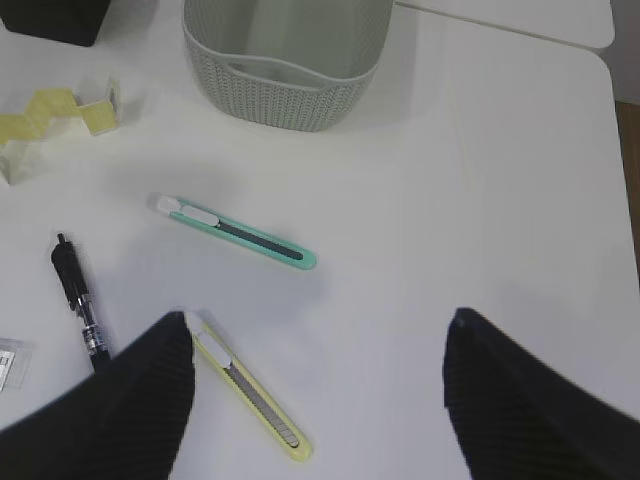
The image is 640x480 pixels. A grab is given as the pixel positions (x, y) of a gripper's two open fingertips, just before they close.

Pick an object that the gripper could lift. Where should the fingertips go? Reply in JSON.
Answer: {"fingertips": [[227, 256], [246, 213]]}

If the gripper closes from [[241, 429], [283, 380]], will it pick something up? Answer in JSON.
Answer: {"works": true}

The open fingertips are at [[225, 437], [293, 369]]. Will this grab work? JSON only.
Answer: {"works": true}

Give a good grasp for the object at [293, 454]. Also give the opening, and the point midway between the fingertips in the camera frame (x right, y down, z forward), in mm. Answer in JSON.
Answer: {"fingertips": [[228, 409], [270, 370]], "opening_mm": 38, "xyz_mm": [-50, 117, 343]}

